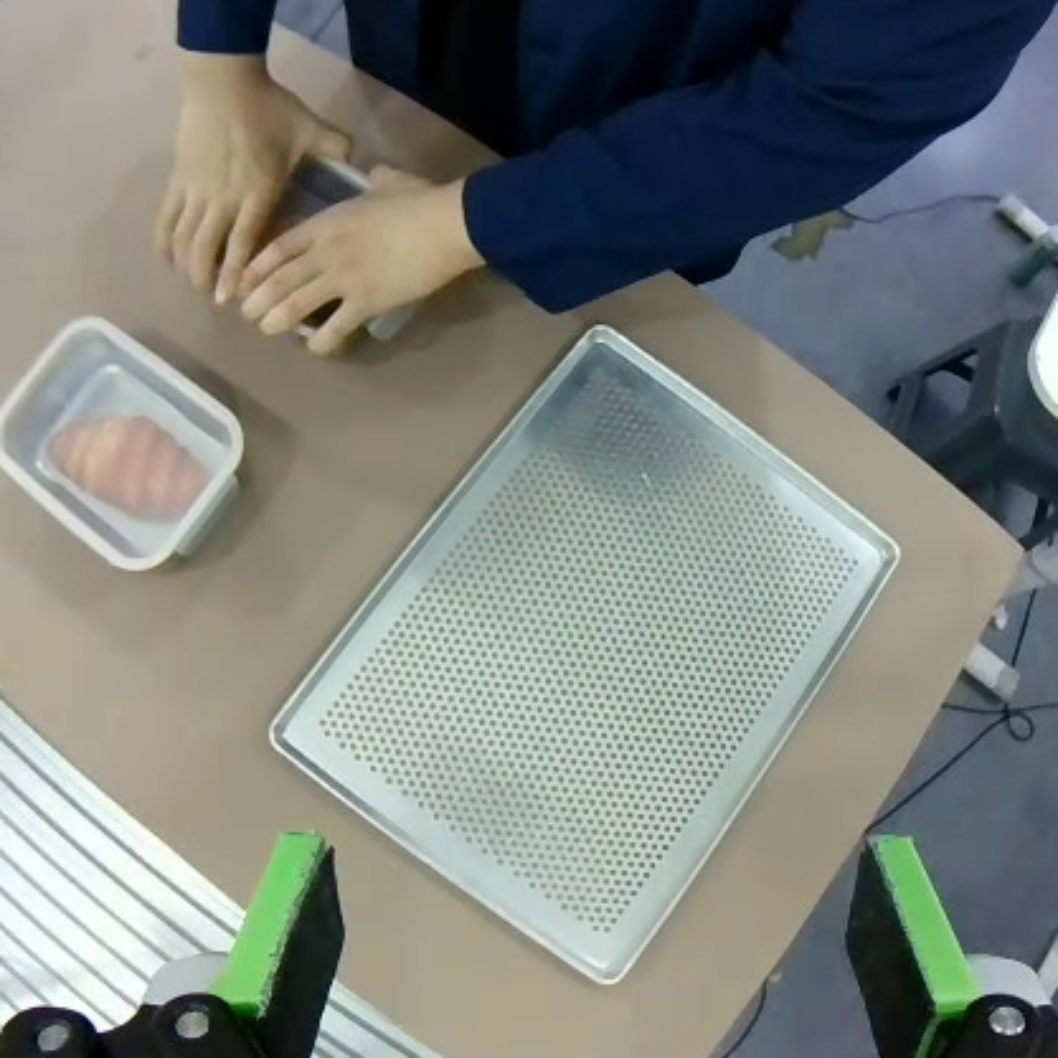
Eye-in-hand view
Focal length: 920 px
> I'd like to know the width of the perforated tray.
0.307 meters
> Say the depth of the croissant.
0.602 meters
